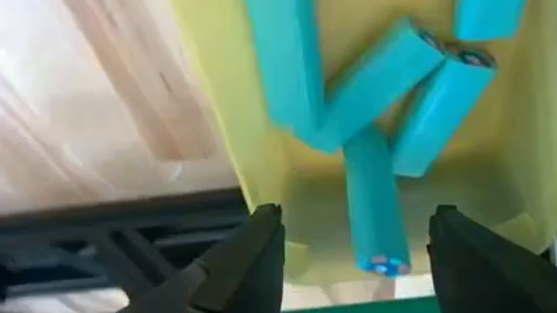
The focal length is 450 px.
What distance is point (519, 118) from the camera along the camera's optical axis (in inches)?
8.14

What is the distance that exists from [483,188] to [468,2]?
10.7 centimetres

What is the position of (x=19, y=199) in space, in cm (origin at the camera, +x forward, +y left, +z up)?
(27.8, 15.3, -2.6)

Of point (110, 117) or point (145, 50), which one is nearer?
point (145, 50)

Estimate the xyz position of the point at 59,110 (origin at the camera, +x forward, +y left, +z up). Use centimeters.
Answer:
(22.2, 10.4, 2.2)

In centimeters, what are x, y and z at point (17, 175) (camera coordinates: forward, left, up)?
(26.0, 14.4, -1.0)

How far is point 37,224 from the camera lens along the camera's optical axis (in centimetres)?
28.2

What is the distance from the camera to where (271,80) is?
0.592 feet

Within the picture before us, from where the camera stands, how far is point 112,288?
0.337 metres

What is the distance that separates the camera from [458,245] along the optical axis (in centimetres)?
8.4

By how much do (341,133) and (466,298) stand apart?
131mm

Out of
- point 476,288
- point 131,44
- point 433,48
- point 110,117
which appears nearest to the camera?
point 476,288

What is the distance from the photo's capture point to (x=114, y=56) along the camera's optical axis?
0.651ft

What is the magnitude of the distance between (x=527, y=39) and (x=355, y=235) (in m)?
0.114

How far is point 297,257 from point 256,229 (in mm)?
131

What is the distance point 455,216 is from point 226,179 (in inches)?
7.26

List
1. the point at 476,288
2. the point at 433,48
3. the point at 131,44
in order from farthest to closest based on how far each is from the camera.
the point at 131,44
the point at 433,48
the point at 476,288

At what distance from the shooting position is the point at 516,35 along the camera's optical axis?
18.7 cm

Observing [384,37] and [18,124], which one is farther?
[18,124]

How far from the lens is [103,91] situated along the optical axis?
21.3 centimetres

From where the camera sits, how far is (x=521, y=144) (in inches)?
8.15

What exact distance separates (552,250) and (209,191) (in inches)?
7.36

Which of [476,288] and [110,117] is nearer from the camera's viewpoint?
[476,288]
